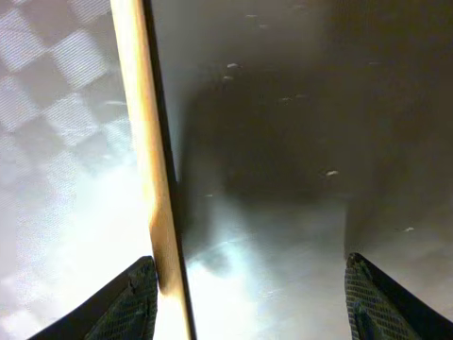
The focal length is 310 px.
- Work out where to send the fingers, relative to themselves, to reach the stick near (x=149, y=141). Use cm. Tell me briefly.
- 3.0 centimeters to the left, 4.1 centimeters up and 1.2 centimeters forward.
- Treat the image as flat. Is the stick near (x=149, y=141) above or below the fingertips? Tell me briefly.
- The stick near (x=149, y=141) appears above the fingertips in the image.
